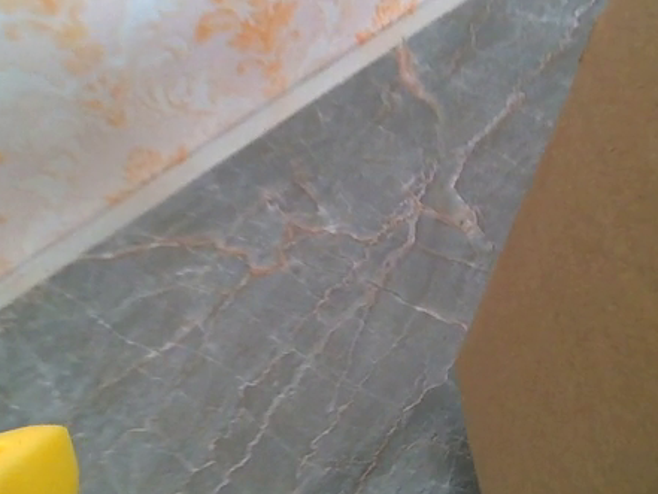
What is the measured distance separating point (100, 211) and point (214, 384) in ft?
0.302

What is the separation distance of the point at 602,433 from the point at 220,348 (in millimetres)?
136

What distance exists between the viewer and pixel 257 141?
9.53 inches

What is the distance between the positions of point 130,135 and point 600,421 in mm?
202

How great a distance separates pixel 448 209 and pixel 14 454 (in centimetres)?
17.0

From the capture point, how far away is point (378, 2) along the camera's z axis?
0.279 m

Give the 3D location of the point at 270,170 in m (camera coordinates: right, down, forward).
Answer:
(-0.023, -0.030, 0.234)

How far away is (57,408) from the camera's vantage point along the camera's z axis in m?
0.191

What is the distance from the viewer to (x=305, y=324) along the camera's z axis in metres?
0.200

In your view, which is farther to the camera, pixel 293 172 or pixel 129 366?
pixel 293 172

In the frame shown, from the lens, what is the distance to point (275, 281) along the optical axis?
0.209 meters

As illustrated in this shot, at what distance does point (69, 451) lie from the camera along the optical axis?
3.72 inches

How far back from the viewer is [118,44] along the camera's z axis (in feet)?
0.668

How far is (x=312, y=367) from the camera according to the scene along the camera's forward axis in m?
0.192

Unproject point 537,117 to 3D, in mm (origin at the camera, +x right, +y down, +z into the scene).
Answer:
(85, -53, 238)

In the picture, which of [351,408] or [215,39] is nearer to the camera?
[351,408]

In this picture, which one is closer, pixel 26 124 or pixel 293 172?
pixel 26 124

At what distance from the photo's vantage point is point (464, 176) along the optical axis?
0.741ft

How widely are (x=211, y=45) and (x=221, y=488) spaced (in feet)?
0.534

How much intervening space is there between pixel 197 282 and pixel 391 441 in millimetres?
87

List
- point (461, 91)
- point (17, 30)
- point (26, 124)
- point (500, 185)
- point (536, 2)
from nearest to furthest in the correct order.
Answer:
1. point (17, 30)
2. point (26, 124)
3. point (500, 185)
4. point (461, 91)
5. point (536, 2)

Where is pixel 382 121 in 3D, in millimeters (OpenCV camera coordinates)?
(22, -52, 243)

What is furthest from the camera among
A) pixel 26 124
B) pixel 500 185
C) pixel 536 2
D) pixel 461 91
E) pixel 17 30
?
pixel 536 2
